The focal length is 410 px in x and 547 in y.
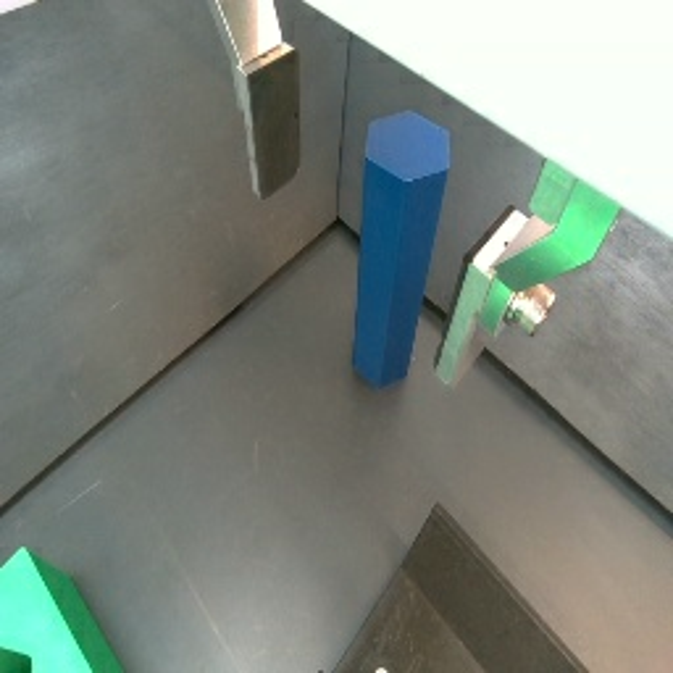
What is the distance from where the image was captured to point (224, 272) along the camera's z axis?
35.1 cm

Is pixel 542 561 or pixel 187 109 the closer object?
pixel 542 561

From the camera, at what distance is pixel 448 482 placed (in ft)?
0.96

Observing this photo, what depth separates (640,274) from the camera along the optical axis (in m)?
0.28

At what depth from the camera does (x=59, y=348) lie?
29.0cm

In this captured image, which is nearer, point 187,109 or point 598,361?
point 598,361

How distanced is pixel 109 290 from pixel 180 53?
152mm

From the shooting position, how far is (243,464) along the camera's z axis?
11.79 inches

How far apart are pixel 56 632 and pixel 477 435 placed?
27.6 centimetres

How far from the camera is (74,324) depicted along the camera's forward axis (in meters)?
0.29

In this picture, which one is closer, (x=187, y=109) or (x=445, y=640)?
(x=445, y=640)

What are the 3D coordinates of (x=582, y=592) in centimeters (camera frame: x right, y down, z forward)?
(16.2, 12.1, 26.0)

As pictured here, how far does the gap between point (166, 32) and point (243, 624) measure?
1.075 ft

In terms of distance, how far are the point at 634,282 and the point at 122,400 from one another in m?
0.38

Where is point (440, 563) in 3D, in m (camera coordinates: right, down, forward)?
(0.067, 0.102, 0.247)

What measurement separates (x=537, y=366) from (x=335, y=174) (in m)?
0.23

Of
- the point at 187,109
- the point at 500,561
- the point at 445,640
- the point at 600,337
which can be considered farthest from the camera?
the point at 187,109

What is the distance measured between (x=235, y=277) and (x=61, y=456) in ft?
0.54

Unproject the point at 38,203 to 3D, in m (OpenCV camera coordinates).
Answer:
(-0.200, -0.070, 0.281)

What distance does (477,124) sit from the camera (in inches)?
13.50

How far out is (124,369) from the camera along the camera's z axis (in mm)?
313

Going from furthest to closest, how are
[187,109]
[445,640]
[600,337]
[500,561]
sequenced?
[187,109], [600,337], [500,561], [445,640]

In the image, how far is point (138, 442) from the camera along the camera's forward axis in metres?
0.31
